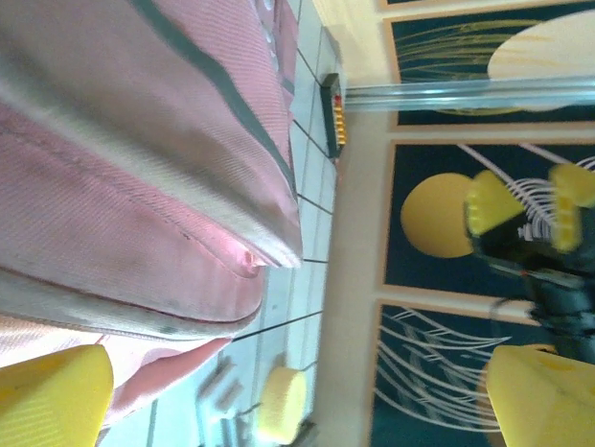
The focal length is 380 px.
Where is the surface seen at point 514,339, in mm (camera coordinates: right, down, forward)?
(417, 222, 725)

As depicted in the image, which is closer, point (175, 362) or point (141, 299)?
point (141, 299)

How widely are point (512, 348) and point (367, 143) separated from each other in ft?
2.646

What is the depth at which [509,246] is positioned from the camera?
0.382m

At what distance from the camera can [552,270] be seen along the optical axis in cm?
32.7

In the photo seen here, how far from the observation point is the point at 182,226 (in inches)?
4.90

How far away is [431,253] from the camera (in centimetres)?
79.2

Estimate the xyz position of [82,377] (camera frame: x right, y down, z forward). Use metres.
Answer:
(-0.046, 0.033, 0.080)

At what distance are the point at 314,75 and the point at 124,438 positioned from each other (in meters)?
0.556

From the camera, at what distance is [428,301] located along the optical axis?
30.73 inches

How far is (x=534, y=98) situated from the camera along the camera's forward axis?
0.748m

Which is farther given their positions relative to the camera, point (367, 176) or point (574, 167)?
point (367, 176)

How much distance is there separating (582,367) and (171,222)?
11.2cm

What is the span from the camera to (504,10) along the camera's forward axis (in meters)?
0.563

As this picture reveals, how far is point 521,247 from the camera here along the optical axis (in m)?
0.368

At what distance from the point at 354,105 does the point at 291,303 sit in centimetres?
49.6

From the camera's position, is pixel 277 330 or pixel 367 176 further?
pixel 367 176
